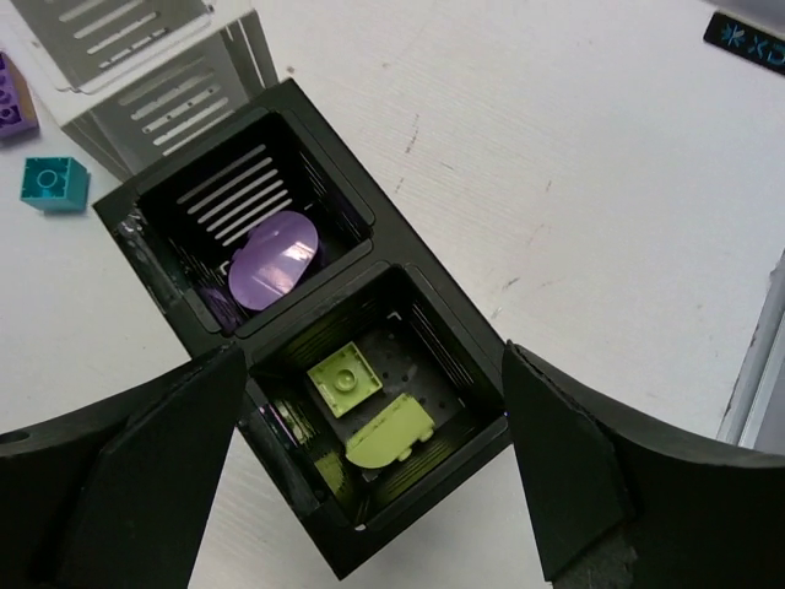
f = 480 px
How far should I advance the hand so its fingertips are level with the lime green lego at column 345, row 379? roughly 6.0 cm
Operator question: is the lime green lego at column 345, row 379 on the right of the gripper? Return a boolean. false
